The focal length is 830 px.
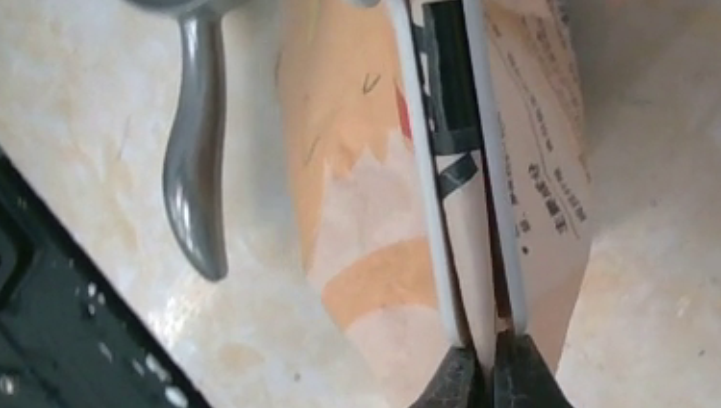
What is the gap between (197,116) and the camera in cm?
31.1

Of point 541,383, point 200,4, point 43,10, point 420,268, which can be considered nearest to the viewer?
point 541,383

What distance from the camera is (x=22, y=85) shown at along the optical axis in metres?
0.415

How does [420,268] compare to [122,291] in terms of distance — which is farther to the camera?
[122,291]

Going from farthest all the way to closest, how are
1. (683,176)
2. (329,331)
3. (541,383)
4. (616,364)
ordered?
(329,331) > (616,364) > (683,176) > (541,383)

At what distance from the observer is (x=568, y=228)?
157mm

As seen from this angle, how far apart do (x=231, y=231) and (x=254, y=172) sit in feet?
0.096

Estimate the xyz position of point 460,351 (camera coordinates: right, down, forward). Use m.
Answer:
(0.016, 0.023, 0.127)

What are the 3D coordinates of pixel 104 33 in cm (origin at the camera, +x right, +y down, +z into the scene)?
(-10.6, -7.2, 38.2)

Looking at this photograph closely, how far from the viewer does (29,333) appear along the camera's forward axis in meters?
0.437

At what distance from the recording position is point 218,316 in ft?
1.230

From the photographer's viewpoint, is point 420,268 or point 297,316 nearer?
point 420,268

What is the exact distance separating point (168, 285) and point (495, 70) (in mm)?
274

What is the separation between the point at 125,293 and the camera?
0.402 metres

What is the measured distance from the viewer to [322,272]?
190 millimetres

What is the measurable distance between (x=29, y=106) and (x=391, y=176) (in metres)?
0.291

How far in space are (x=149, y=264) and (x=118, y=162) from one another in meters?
0.046

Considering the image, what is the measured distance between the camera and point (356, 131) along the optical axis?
0.581 ft

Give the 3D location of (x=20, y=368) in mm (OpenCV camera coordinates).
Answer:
(-163, 81, 441)

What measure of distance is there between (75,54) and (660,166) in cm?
26.1

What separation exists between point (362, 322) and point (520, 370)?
0.069 m

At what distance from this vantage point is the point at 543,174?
15.2 centimetres

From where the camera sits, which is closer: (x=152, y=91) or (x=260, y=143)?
(x=260, y=143)
